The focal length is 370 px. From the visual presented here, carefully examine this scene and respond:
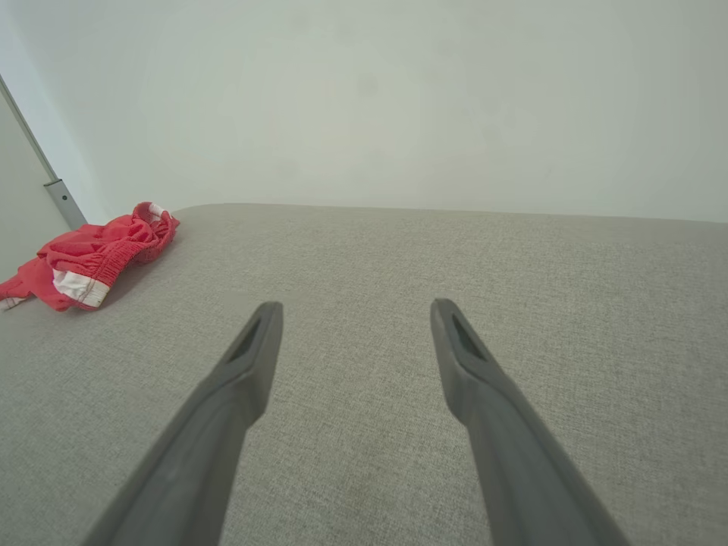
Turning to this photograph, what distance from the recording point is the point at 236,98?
670 mm

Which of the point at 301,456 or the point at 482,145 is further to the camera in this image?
the point at 482,145

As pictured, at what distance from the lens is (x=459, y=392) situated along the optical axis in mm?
82

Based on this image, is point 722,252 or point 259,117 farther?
point 259,117

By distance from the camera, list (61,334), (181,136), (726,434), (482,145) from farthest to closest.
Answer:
1. (181,136)
2. (482,145)
3. (61,334)
4. (726,434)

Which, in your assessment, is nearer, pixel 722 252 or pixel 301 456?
pixel 301 456

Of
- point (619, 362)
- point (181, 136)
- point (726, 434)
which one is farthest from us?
point (181, 136)

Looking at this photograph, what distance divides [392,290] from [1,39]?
115.6 cm

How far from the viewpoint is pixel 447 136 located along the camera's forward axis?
1.757 feet

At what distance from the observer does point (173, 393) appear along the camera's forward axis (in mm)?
233

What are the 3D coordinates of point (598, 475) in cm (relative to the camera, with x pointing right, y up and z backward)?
(9.8, -8.4, -14.3)

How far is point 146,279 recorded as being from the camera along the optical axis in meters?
0.376

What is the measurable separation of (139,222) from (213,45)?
38.9cm

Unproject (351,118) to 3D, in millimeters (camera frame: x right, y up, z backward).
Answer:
(-19, 239, -589)

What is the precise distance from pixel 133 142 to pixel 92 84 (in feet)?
0.460

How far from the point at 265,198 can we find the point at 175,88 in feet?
0.850

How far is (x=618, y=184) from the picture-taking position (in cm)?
46.5

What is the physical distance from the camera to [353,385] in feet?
0.681

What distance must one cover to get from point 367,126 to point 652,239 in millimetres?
419

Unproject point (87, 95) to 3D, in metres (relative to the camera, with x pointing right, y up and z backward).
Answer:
(-0.625, 0.402, -0.848)

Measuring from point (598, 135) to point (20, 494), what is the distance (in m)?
0.627

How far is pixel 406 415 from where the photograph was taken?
18.5 cm

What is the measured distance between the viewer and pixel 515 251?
304 mm
